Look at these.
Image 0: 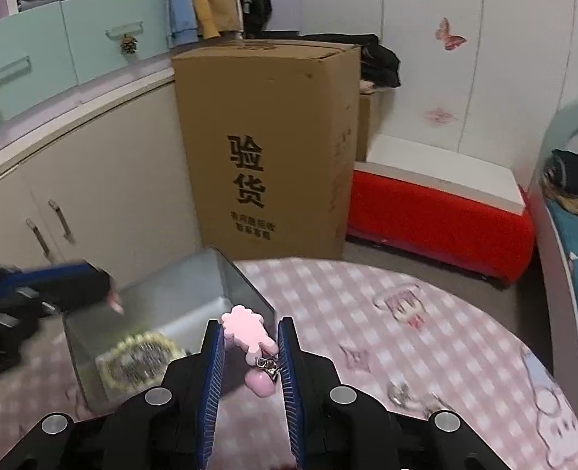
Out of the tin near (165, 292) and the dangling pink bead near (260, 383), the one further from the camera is the tin.
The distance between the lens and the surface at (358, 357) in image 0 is 26.9 centimetres.
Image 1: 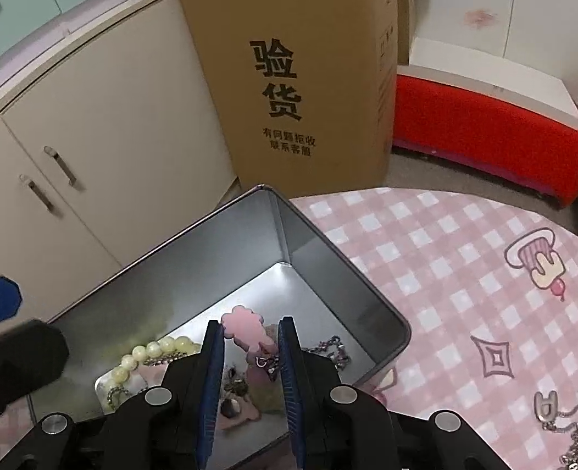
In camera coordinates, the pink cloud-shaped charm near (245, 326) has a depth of 12.6 centimetres.
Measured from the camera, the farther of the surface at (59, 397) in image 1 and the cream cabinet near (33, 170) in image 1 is the cream cabinet near (33, 170) in image 1.
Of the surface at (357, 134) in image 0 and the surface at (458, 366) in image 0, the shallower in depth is the surface at (458, 366) in image 0.
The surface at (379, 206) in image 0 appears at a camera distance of 123.4 centimetres.
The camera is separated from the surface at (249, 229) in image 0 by 105.8 centimetres.
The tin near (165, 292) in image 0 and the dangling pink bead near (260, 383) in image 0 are 18.6 centimetres apart.
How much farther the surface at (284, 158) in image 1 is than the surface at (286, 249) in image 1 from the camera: 76.1 centimetres.
